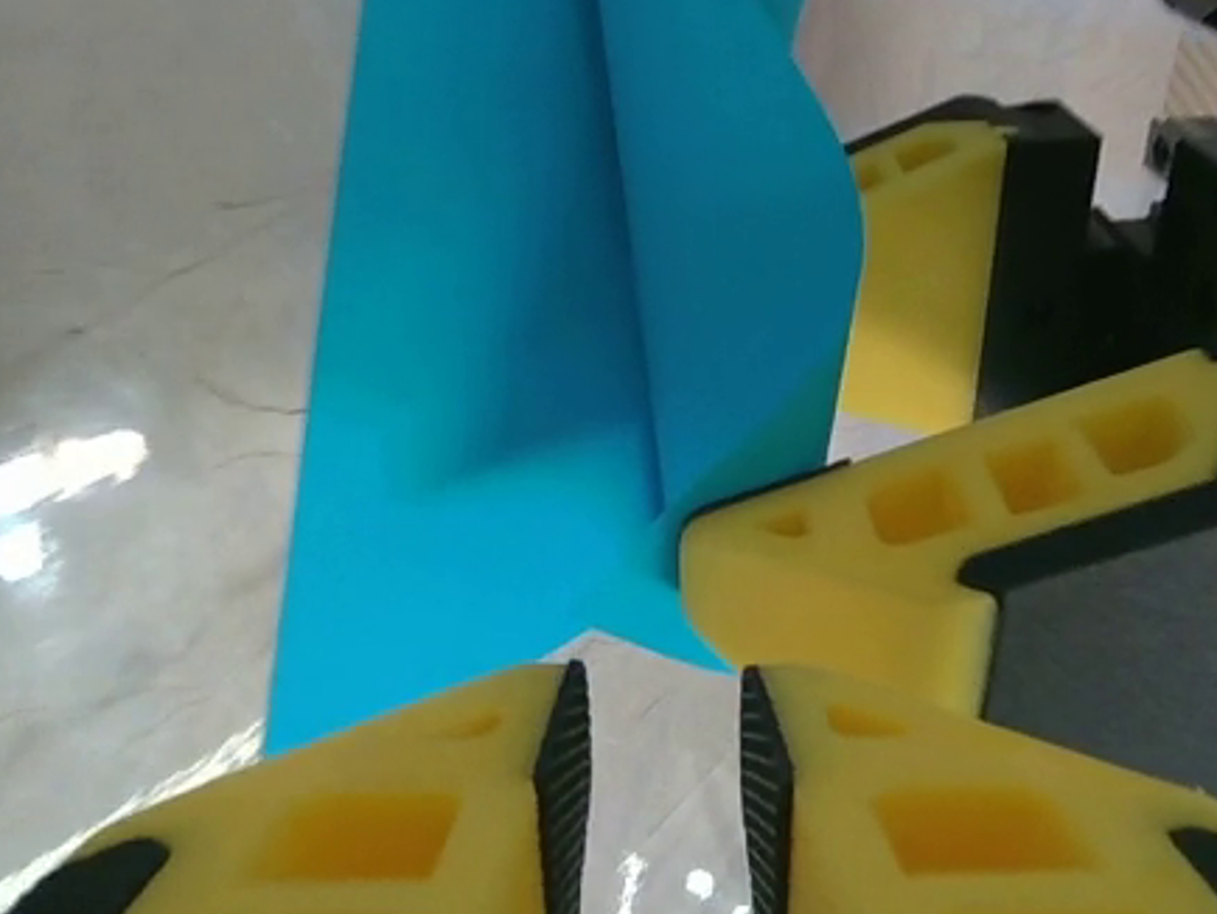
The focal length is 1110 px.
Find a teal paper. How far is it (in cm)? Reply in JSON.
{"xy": [593, 264], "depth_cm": 15.8}
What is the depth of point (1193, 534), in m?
0.10
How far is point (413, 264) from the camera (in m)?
0.13
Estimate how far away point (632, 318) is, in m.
0.17
